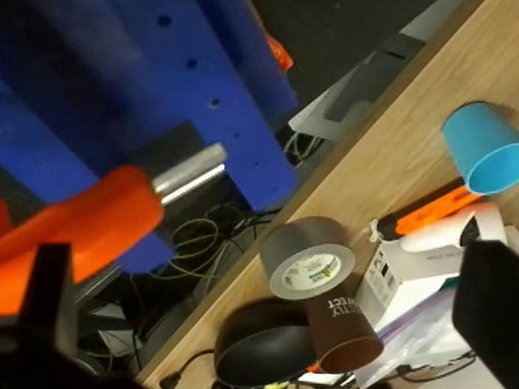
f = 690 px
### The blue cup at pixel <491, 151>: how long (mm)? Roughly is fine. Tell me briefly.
Looks like 105mm.

